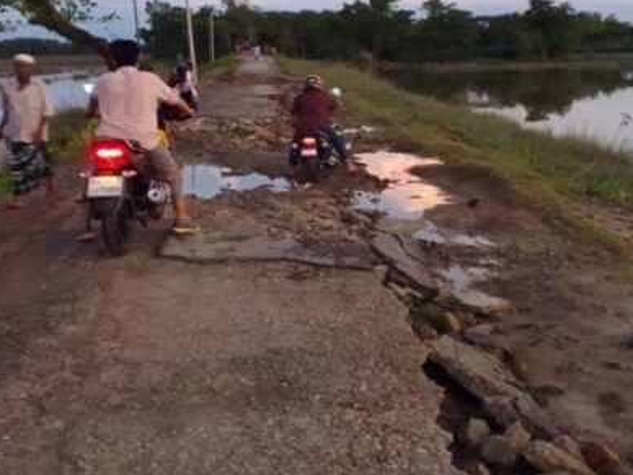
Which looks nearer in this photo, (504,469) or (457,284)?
(504,469)

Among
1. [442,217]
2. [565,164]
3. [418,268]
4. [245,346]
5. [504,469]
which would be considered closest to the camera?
[504,469]

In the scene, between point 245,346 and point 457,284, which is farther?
point 457,284

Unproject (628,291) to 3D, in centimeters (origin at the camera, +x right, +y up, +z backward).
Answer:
(234, -40, -654)

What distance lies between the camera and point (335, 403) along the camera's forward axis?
4.08m

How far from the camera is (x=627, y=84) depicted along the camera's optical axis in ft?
170

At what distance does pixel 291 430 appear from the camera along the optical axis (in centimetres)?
379

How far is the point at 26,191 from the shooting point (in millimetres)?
9366

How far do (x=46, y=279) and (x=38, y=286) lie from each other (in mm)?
152

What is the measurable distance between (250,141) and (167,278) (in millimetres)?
8981

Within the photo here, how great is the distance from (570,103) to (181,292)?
116 ft

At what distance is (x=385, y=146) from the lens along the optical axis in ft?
48.7

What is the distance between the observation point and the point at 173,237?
23.2ft

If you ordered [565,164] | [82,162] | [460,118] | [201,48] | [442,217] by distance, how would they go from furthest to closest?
[201,48] > [460,118] > [565,164] > [82,162] > [442,217]

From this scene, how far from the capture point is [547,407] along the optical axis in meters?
4.64

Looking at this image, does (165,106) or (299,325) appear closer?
(299,325)

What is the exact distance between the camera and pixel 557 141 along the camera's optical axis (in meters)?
19.7

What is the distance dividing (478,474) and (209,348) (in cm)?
175

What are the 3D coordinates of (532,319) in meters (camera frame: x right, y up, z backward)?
(1.50, -0.56, -6.06)

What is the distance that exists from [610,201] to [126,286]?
24.9 feet

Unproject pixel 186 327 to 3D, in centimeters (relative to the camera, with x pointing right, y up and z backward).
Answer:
(-76, -52, -512)

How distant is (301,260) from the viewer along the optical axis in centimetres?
659

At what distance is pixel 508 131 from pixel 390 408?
17.9 metres
